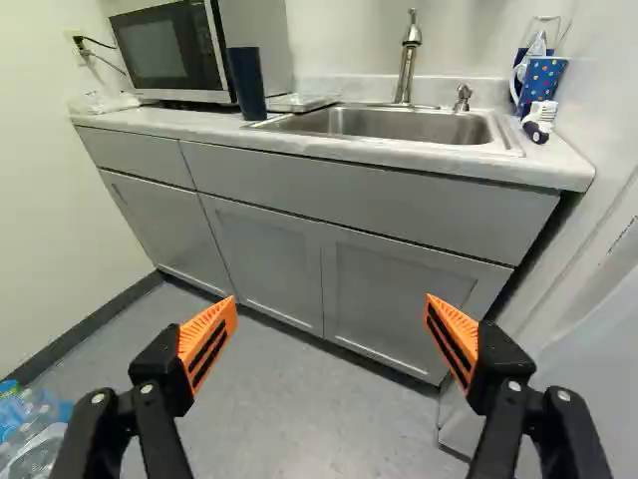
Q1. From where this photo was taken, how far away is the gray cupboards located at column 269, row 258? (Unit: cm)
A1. 72.9 cm.

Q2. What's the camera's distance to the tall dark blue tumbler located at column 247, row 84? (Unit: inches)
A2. 23.4 in.

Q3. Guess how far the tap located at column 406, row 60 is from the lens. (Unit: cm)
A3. 68.7 cm.

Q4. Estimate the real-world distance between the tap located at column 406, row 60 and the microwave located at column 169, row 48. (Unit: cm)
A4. 71.1 cm.

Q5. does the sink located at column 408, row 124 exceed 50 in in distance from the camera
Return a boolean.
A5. False

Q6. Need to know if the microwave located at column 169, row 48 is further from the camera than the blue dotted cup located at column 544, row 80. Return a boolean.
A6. True

